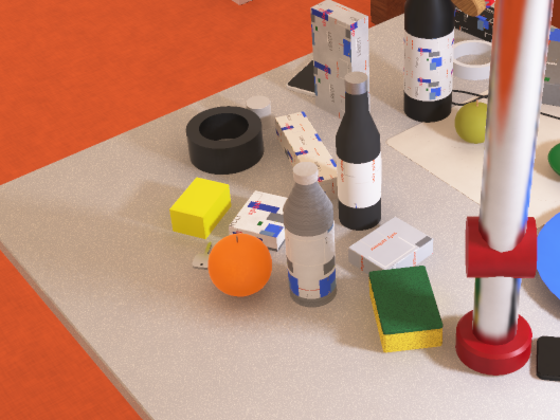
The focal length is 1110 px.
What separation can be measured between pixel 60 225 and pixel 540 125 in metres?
0.746

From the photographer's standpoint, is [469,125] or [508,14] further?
[469,125]

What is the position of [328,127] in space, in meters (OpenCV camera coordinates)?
(0.077, -0.131, 1.750)

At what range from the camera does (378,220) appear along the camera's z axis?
61.00 inches

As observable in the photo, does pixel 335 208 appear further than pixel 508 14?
Yes

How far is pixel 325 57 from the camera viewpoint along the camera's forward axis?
1721mm

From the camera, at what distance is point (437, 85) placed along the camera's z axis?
1.699 meters

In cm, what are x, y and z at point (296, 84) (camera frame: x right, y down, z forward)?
(2.8, -21.0, 184.2)

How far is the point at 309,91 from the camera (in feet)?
5.978

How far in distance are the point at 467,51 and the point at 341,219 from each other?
0.502m

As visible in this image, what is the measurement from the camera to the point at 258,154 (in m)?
1.684

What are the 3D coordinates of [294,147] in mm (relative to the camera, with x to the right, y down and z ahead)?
(22, -93, 1645)

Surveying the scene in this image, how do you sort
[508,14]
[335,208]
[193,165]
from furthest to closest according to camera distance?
[193,165], [335,208], [508,14]

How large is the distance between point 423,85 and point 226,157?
0.327 meters

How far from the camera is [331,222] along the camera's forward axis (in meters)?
1.365

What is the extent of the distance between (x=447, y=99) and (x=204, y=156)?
0.392 m

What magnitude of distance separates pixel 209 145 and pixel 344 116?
0.887ft

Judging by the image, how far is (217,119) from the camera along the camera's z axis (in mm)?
1718

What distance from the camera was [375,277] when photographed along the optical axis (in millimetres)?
1409

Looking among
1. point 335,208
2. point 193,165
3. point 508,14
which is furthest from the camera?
point 193,165

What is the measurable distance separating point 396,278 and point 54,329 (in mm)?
1355

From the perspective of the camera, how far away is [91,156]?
1731 mm

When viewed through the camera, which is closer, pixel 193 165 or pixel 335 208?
pixel 335 208
